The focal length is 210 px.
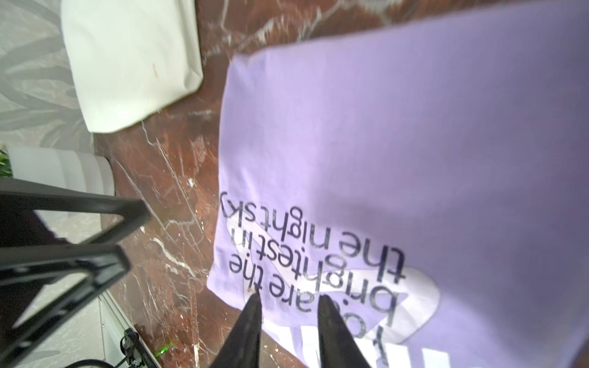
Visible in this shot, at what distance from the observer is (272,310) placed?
14.3cm

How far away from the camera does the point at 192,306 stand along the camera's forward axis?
0.28 metres

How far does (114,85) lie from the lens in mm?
277

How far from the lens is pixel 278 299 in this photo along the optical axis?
0.14 m

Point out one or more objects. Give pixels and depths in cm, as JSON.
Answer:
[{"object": "folded white t-shirt", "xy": [133, 63], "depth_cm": 23.9}]

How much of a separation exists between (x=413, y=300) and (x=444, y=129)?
79 mm

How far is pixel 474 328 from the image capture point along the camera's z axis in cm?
9.2

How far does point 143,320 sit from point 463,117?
543mm

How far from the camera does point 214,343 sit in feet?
0.85

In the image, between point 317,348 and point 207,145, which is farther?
point 207,145

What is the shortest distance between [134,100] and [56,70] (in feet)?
1.18

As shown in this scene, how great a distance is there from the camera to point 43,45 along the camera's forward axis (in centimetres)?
41.1

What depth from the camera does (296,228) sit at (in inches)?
5.36

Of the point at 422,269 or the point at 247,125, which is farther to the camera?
the point at 247,125

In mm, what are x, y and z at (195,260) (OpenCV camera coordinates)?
(-114, 89, 260)

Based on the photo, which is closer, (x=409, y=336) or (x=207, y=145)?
(x=409, y=336)

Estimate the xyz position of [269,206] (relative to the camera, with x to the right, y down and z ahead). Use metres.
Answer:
(-0.012, 0.014, 0.148)

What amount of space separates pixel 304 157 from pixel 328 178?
2.1 centimetres
